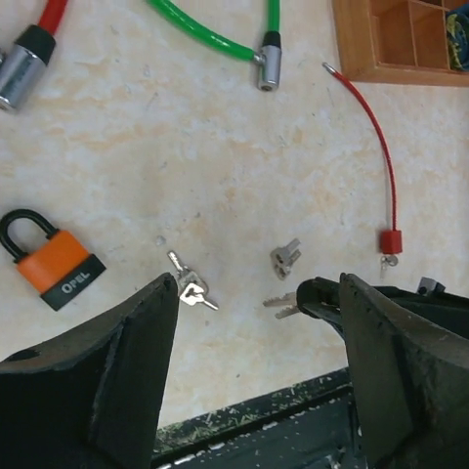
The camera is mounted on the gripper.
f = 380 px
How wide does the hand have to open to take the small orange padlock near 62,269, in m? It measures about 0.04 meters.
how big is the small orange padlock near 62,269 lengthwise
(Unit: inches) 3 inches end to end.
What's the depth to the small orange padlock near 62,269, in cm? Depth: 27 centimeters.
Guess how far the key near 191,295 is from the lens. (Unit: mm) Looks like 345 millimeters.
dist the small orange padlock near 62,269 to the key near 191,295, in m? I'd say 0.12 meters.
